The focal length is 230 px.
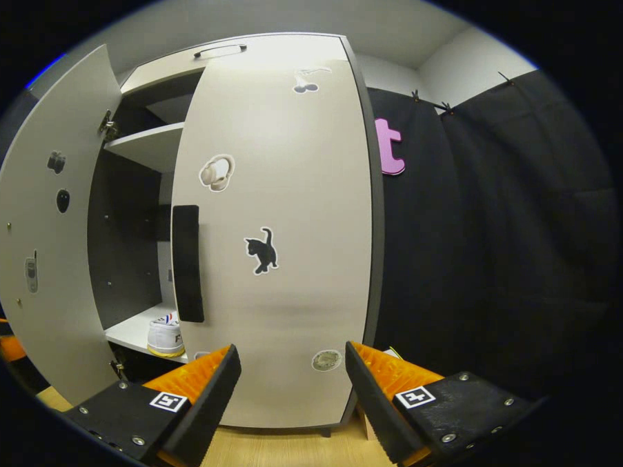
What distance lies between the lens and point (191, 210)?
7.81 inches

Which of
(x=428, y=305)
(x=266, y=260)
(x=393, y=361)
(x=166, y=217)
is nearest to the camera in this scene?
(x=393, y=361)

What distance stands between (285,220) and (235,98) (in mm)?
217

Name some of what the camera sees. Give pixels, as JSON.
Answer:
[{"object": "cabinet", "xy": [232, 54]}]

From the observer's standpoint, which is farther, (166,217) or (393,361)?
(166,217)

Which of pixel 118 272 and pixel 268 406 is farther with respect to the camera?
pixel 118 272

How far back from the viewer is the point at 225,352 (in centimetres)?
12.3

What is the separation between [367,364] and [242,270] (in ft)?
0.59

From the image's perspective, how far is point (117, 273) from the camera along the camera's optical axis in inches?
13.35

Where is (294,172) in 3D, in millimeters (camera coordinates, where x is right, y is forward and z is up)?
(-19, 254, 83)

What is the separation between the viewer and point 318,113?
0.26 meters

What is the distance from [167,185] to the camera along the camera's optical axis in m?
0.54

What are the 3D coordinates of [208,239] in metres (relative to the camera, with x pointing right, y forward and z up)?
(-0.119, 0.233, -0.006)

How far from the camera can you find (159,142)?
0.33 metres

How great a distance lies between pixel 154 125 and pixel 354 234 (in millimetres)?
611

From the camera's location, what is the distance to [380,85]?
0.83m

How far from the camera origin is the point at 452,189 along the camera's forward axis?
794mm

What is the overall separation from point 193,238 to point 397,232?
694 millimetres
